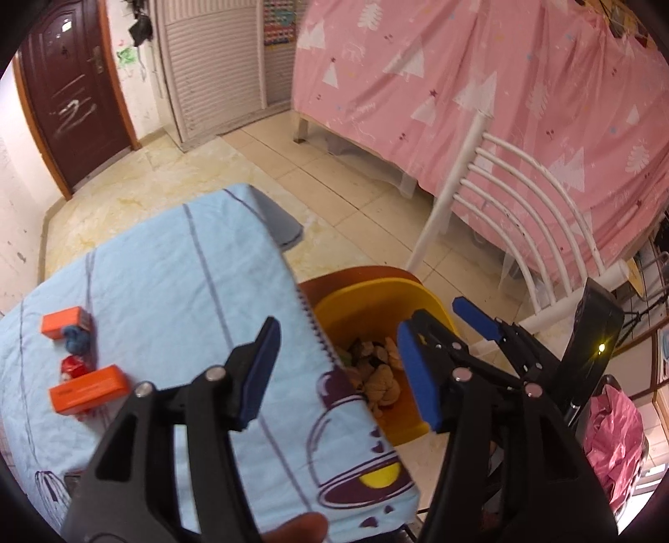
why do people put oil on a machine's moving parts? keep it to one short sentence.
oil cuts down friction so the parts move smoothly and wear out more slowly.
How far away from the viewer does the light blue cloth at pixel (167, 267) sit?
23.2 cm or so.
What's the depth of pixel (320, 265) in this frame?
The camera is 115.6 cm from pixel (320, 265).
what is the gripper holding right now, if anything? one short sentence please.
the gripper jaws are open and not holding anything.
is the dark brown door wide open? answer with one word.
no
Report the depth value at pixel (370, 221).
Depth: 132.8 cm.
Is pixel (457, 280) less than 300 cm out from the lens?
yep
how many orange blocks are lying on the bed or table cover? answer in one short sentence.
there are two orange blocks on it.
